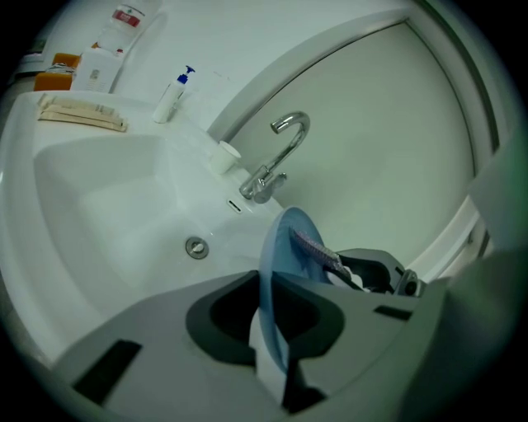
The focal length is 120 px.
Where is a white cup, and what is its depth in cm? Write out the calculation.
Location: (224, 156)
Edge pixels: (214, 150), (231, 167)
Size in the image = √((231 - 214)² + (167 - 150)²) = 24 px
True size ≈ 6.3 cm
Depth = focal length × true size / size in the image = 120 × 6.3 / 24 = 31.5 cm
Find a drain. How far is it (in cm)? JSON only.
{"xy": [196, 246], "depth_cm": 30.6}
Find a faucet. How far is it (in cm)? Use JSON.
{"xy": [259, 186], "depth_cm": 32.3}
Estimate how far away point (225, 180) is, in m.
0.345
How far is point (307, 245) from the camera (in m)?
0.157
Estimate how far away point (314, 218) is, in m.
0.590
